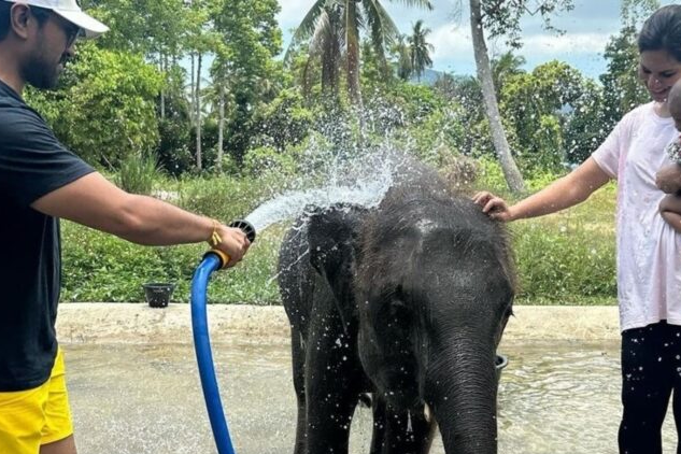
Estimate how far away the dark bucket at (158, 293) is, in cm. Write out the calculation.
Edges: (142, 287), (174, 287)
Real span: about 32.8 cm
Span in the image = 174 - 142 = 32 px
Focal length: about 790 px
Depth = focal length * real span / span in the image = 790 * 32.8 / 32 = 809.7 cm
